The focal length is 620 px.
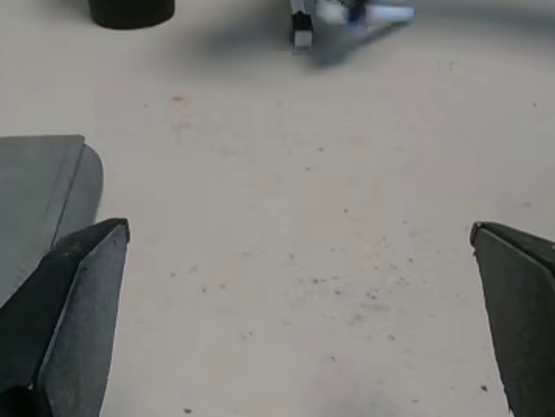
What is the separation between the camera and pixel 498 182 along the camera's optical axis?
0.265 meters

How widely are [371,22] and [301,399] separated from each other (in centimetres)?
28.8

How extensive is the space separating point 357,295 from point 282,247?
35 millimetres

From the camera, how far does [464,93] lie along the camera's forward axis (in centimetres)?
32.7

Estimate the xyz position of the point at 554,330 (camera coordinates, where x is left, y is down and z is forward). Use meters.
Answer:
(-0.040, 0.018, 0.092)

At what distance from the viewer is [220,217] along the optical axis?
0.810ft

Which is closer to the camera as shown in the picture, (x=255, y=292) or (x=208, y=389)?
(x=208, y=389)

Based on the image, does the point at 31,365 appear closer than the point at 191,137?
Yes

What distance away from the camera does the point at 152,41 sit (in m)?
0.383

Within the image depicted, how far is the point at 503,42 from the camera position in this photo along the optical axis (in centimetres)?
37.7

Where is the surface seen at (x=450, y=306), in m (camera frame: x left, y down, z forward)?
(-0.058, 0.033, 0.211)

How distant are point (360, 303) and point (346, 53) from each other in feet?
0.657

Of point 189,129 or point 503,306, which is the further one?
point 189,129

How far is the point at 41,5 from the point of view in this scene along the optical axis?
43.3 cm

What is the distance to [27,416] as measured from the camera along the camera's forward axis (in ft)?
0.254

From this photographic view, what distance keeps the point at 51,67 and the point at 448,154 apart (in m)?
0.232

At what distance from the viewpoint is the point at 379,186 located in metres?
0.263

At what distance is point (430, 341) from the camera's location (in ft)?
0.653

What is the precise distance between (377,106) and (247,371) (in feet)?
0.572

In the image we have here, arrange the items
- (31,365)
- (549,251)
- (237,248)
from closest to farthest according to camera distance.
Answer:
1. (31,365)
2. (549,251)
3. (237,248)

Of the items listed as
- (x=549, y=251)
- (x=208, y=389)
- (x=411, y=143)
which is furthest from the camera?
(x=411, y=143)

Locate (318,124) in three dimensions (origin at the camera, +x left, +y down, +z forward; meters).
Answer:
(-0.020, -0.042, 0.303)

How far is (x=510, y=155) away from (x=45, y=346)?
246mm
